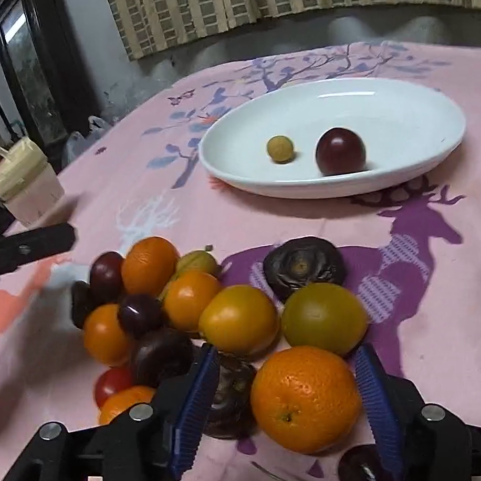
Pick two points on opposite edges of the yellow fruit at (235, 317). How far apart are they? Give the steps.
Real size ≈ 3.6 cm
Opposite edges: (212, 300), (271, 343)
Apparent size = √((271 - 212)² + (343 - 300)²) = 73 px
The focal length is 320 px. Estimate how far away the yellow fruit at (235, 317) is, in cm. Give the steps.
Depth = focal length · real size / apparent size = 320 · 3.6 / 73 = 15.8 cm
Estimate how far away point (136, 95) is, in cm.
105.2
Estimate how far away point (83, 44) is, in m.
1.085
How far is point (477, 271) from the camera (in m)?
0.167
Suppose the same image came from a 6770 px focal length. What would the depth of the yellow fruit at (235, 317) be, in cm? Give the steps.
Depth = focal length · real size / apparent size = 6770 · 3.6 / 73 = 333.9 cm
